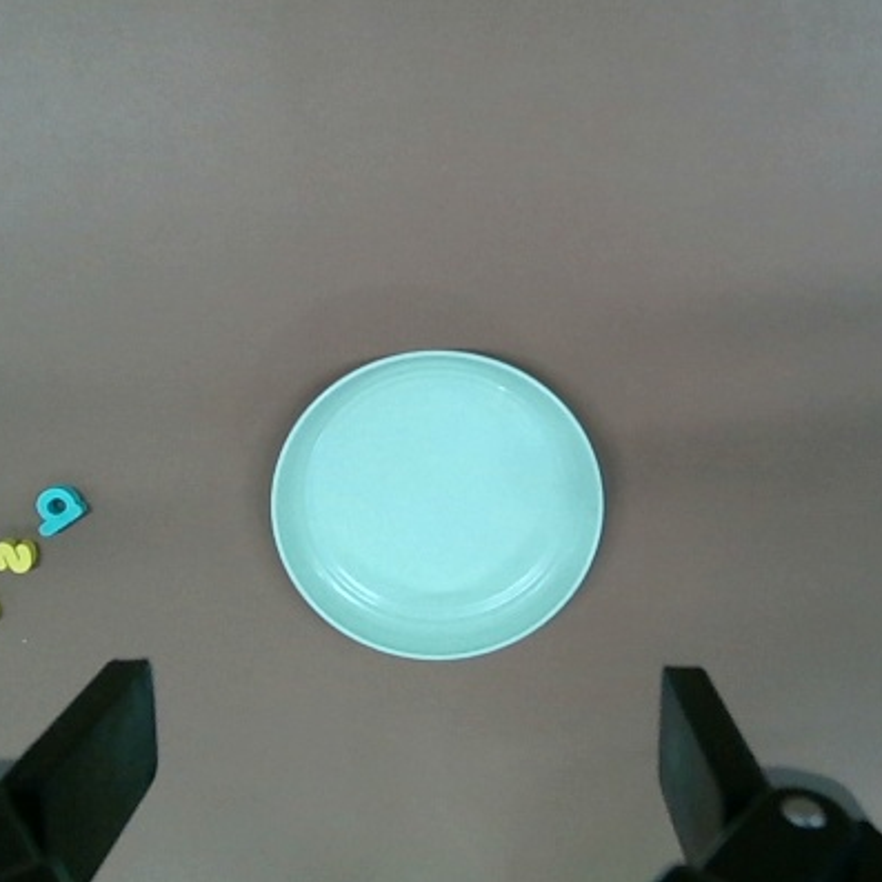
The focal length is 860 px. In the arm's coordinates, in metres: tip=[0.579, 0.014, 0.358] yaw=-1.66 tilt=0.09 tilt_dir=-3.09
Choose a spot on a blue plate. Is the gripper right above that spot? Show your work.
Blue plate: pixel (438, 492)
Where the gripper would land: (439, 354)
Offset right in the image: about -0.002 m
Offset up in the image: about -0.090 m
Image right, in the arm's axes = (cos(yaw), sin(yaw)) = (cos(-1.66), sin(-1.66)) = (-0.089, -0.996)
Image up, in the arm's axes = (-sin(yaw), cos(yaw)) = (0.996, -0.089)
Move = offset right * image right + offset up * image up = -0.002 * (-0.089, -0.996) + (-0.090) * (0.996, -0.089) = (-0.089, 0.010) m
New position = tip + move = (0.579, 0.014) + (-0.089, 0.010) = (0.490, 0.024) m
Length of the move = sqrt((-0.089)^2 + 0.010^2) = 0.090 m
Lined up (within 0.02 m)? 0.090 >= 0.02, so no
